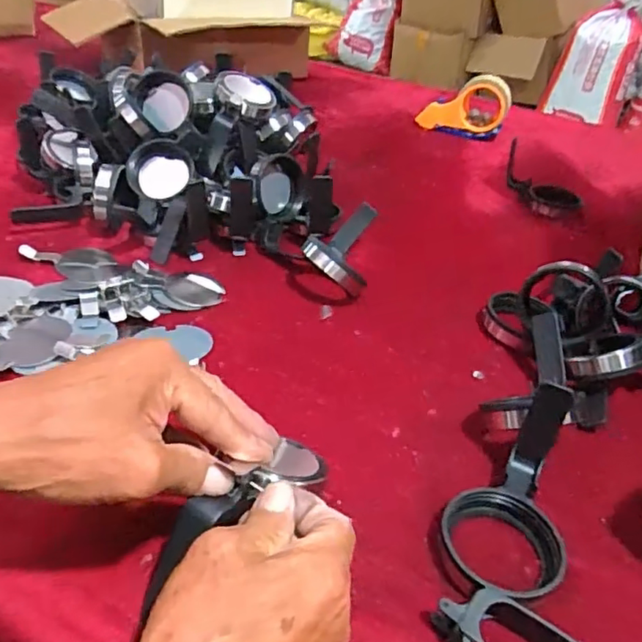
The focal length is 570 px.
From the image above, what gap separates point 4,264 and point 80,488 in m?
0.40

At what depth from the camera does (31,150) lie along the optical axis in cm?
76.5

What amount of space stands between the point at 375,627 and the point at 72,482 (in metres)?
0.18

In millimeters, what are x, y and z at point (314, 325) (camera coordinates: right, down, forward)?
(-6, 4, 536)

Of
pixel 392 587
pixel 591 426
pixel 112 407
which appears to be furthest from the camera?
pixel 591 426

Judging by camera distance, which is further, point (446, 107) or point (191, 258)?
point (446, 107)

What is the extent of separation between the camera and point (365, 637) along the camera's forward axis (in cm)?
30.5

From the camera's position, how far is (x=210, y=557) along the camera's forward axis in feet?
0.81

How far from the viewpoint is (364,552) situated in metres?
0.34

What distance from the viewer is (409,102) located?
1.23 metres

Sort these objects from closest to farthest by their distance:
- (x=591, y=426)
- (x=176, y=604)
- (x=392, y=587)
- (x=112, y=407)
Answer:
1. (x=176, y=604)
2. (x=112, y=407)
3. (x=392, y=587)
4. (x=591, y=426)

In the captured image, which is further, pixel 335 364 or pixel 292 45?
pixel 292 45

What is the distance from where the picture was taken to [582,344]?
50.7 cm

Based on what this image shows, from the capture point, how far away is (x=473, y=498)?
1.212 ft

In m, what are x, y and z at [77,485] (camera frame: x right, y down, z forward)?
(-0.107, 0.073, 0.251)

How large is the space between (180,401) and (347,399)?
0.645 ft

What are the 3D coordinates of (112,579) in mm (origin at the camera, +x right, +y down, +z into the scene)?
(-116, 144, 317)

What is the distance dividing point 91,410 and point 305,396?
0.744 feet

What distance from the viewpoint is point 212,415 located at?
307 mm

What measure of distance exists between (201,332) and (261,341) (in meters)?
0.05

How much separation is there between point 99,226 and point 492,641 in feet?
1.83

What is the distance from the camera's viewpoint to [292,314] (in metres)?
0.55

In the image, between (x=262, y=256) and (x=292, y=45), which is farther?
(x=292, y=45)
